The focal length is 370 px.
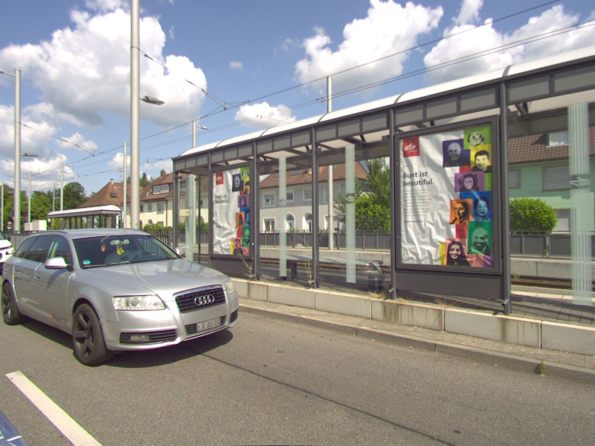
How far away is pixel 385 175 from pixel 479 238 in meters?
23.8

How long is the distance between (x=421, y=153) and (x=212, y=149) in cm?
444

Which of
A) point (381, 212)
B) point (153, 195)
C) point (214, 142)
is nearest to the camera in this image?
point (214, 142)

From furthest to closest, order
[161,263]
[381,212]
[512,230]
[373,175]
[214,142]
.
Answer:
[373,175] > [381,212] > [214,142] > [161,263] > [512,230]

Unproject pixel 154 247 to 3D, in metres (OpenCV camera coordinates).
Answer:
(-2.27, 0.38, 5.77)

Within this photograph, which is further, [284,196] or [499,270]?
[284,196]

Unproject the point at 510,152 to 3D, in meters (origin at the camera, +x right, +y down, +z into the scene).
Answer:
(2.47, -0.80, 4.47)

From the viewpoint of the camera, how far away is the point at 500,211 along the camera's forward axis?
4497mm

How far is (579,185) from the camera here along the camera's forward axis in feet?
13.3

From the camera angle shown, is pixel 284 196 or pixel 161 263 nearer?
pixel 161 263

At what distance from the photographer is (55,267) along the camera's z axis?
15.2 feet

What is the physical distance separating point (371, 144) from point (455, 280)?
3543 millimetres

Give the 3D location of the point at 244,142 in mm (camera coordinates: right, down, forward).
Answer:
(-1029, -1523, 7155)

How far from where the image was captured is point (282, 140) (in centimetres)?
663

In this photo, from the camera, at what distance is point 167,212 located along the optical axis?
2112 inches

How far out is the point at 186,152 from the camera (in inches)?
346

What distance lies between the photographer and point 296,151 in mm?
8086

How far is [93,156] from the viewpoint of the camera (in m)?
20.2

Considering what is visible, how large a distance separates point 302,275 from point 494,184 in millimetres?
3815

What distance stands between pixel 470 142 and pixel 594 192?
1348 millimetres

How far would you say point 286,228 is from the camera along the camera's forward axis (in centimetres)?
654

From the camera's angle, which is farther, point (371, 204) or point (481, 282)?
point (371, 204)

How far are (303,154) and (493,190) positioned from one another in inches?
186
